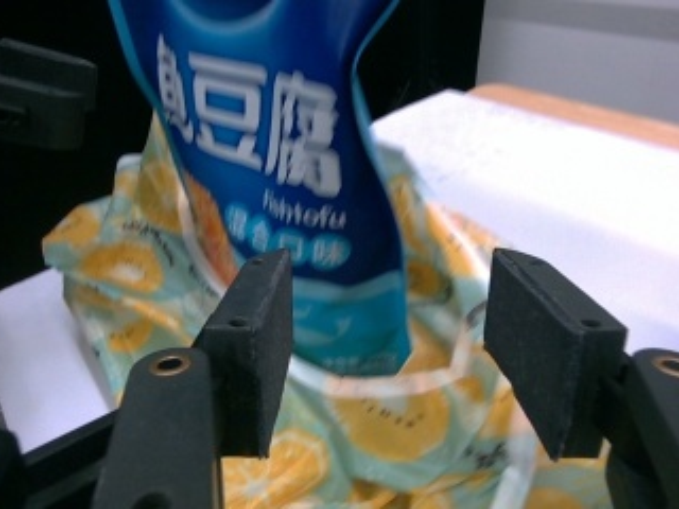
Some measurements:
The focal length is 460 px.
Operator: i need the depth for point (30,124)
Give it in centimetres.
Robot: Approx. 20.5 cm.
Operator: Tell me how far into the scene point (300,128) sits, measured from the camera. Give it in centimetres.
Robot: Approx. 16.0 cm.
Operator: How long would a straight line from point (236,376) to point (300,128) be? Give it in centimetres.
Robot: Approx. 10.8 cm.
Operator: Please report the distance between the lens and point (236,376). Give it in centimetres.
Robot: Approx. 7.2 cm.
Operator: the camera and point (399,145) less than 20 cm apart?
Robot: No.
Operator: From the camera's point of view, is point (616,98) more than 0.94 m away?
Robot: Yes.
